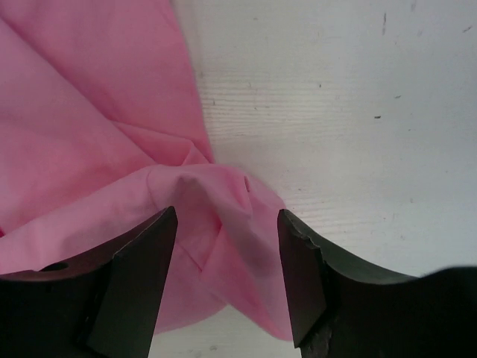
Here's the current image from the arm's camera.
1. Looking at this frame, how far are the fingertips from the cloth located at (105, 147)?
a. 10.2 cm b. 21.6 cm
a. 10.2 cm
